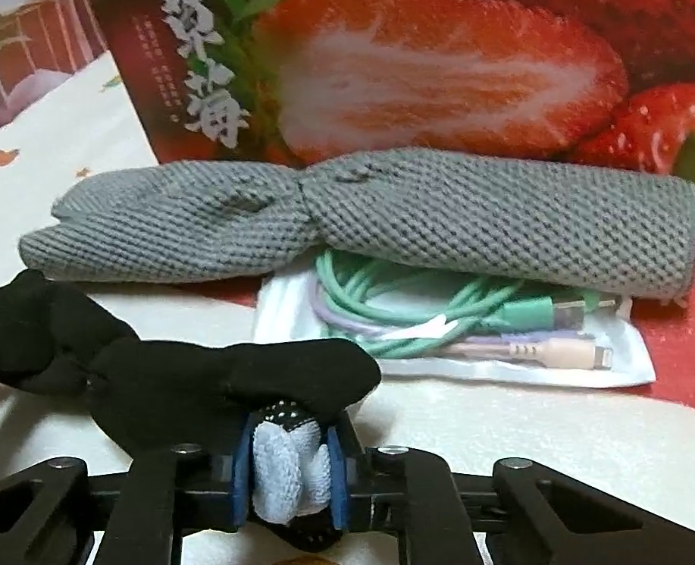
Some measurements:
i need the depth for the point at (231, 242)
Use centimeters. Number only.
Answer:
23.1
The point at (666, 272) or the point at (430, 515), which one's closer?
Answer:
point at (430, 515)
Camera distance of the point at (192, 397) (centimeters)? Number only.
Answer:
14.8
